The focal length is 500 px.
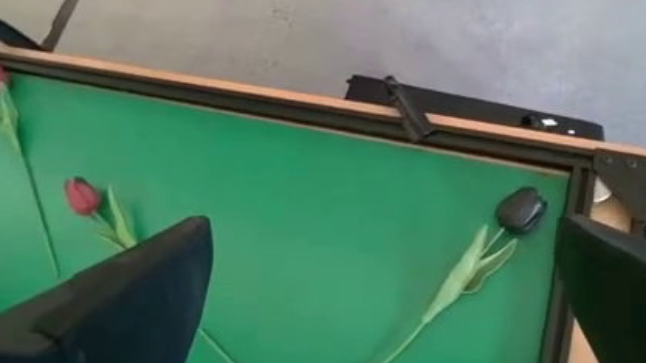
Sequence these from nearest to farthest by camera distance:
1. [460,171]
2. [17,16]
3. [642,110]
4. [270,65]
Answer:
[460,171], [642,110], [270,65], [17,16]

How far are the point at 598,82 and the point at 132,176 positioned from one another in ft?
4.002

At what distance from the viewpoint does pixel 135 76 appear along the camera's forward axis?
2.066 ft

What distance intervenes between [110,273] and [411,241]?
0.427 meters

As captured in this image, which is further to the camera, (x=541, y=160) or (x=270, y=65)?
(x=270, y=65)

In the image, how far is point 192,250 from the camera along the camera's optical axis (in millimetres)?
94

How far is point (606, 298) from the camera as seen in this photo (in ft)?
0.297

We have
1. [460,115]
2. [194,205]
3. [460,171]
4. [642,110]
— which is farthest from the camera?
[642,110]

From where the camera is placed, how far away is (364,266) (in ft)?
1.612

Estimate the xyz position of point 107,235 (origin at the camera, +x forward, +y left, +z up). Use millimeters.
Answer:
(583, 247, -61)

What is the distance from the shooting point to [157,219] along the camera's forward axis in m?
0.573

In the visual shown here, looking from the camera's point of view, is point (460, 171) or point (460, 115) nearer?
point (460, 171)

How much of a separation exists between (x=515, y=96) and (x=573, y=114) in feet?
0.511

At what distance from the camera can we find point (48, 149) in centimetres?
65.0

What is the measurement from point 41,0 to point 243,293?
202.7cm

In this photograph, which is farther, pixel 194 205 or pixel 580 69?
pixel 580 69

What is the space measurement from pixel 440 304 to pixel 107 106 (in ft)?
1.553

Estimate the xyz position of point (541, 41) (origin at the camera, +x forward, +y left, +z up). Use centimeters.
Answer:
(138.8, -61.6, 39.6)

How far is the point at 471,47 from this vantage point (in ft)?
4.727

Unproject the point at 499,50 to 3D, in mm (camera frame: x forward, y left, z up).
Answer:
(1414, -505, 375)

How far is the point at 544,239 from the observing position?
0.450 meters

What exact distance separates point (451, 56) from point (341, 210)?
107.3cm

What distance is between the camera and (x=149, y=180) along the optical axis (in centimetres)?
59.1
